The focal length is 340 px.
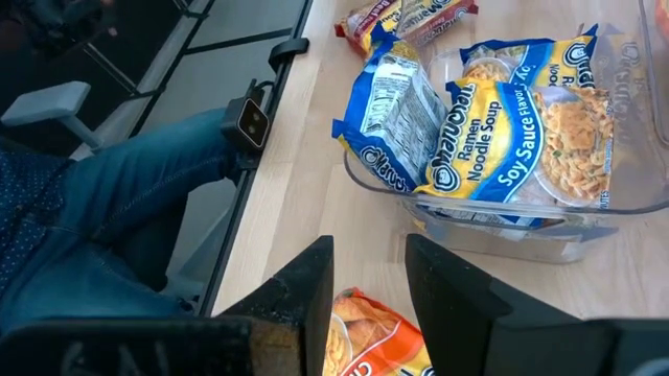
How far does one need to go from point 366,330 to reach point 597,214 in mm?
143

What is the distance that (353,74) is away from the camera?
404 mm

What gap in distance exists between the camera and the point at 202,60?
2.288 metres

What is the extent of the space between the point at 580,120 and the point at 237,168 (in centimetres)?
32.8

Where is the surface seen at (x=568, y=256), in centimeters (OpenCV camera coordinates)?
(16.4, 4.7, 23.7)

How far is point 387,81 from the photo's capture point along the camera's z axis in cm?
21.8

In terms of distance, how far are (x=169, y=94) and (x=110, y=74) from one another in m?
0.394

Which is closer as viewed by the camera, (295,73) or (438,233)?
(438,233)

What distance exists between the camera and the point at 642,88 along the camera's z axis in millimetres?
279

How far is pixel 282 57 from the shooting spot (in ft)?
1.542

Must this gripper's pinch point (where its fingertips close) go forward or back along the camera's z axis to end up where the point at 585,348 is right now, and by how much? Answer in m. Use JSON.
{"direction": "back", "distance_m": 0.071}

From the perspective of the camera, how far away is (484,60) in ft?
0.980

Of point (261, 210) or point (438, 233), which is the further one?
point (261, 210)

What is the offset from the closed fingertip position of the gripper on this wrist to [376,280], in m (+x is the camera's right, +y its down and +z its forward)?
(0.023, 0.055, 0.165)

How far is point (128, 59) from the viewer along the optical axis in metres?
2.247

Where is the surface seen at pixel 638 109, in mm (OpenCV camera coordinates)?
(245, -65, 271)

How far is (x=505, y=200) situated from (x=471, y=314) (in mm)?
162

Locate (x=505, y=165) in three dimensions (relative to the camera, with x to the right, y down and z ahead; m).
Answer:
(0.109, -0.016, 0.217)

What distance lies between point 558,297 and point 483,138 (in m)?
0.119

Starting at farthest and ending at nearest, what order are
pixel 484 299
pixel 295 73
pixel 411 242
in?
pixel 295 73
pixel 411 242
pixel 484 299

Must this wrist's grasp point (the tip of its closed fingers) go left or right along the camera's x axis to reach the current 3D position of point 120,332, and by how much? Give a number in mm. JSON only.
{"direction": "left", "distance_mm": 33}

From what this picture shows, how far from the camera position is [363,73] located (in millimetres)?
228

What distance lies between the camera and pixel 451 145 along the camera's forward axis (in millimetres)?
235

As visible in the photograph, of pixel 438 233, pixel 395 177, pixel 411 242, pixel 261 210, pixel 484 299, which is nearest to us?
pixel 484 299

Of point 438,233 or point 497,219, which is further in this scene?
point 438,233

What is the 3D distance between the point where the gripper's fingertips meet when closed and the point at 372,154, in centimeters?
9.8

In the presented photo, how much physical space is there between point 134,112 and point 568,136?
252.2 centimetres
